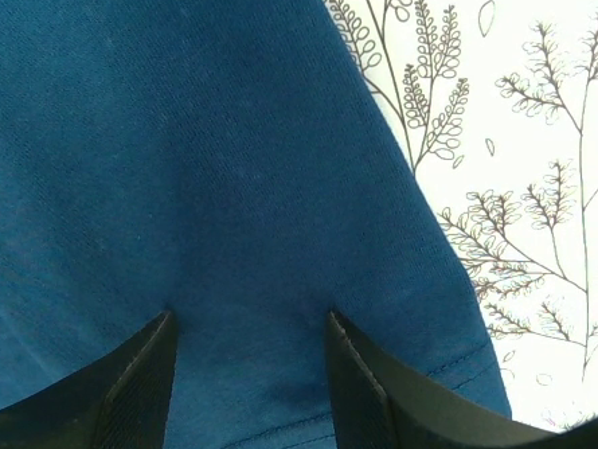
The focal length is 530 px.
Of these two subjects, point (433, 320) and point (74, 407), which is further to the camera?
point (433, 320)

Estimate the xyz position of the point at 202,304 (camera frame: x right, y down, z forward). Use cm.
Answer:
(-2.6, 2.2, 14.1)

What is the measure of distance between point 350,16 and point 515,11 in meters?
0.04

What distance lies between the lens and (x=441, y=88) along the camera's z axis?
0.408 feet

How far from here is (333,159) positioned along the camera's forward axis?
12.6 centimetres

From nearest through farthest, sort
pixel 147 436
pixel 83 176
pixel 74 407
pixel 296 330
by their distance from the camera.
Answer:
pixel 74 407 < pixel 147 436 < pixel 83 176 < pixel 296 330

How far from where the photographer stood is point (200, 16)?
110 mm

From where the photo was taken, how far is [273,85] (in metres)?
0.12

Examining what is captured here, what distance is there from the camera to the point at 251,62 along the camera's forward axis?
11.5cm

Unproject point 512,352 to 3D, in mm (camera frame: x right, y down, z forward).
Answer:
(64, 39, 162)

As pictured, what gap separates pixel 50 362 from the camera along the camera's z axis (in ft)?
0.49

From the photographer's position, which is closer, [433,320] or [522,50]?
[522,50]

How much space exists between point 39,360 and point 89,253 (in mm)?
44

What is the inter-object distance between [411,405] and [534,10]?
8.8cm

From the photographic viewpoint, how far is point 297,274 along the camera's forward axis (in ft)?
0.46

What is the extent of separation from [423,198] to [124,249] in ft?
0.25

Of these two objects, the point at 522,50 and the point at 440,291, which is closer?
the point at 522,50

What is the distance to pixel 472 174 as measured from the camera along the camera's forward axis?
13.4cm

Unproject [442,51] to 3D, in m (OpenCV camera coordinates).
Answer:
(0.031, -0.038, 0.121)

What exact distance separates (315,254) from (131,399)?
62mm

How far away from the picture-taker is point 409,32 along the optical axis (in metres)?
0.12

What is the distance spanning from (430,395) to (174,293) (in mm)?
76

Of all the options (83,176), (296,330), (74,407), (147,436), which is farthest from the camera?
(296,330)
